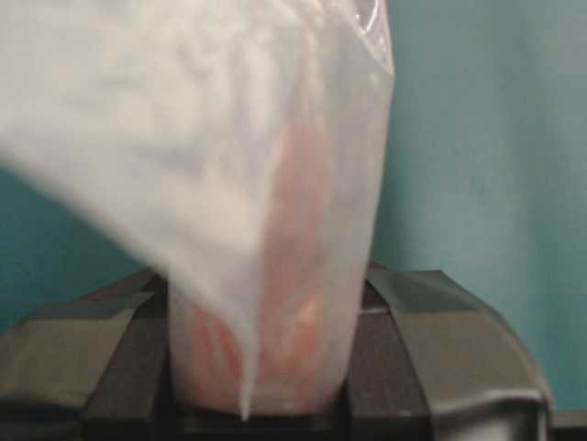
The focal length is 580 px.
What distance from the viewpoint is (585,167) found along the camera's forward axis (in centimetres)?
15.6
